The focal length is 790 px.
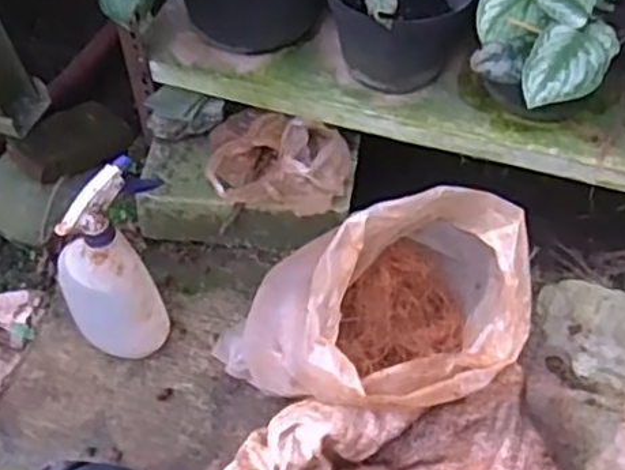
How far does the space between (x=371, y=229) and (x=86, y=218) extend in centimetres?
27.1

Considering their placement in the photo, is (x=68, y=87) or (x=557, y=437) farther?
(x=68, y=87)

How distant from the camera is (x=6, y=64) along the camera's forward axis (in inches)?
40.79

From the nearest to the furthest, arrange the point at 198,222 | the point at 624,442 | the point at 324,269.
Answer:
the point at 324,269 → the point at 624,442 → the point at 198,222

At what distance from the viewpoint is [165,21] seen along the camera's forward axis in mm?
1051

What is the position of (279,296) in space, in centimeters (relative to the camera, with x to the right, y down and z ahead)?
(-3.2, 5.8, 75.5)

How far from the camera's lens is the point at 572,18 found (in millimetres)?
693

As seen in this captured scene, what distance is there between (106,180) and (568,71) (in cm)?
42.5

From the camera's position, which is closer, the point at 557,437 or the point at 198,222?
the point at 557,437

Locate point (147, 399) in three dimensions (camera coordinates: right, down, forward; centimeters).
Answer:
(-18.3, 18.2, 87.6)

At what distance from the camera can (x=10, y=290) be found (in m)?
1.065

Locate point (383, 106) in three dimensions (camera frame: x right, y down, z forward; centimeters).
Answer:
(8.3, -15.0, 93.1)

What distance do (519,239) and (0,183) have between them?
75.1 cm

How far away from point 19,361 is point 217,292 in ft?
0.800

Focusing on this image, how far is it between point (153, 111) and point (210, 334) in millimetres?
296

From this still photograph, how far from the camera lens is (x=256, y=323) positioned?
80.2 cm

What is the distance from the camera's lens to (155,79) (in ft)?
3.238

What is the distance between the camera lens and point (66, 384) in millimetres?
891

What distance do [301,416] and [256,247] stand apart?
0.977 ft

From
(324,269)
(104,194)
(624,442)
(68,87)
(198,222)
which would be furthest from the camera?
(68,87)

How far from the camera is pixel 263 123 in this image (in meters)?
0.968

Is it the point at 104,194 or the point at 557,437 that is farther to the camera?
the point at 557,437

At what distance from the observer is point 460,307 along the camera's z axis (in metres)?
0.798
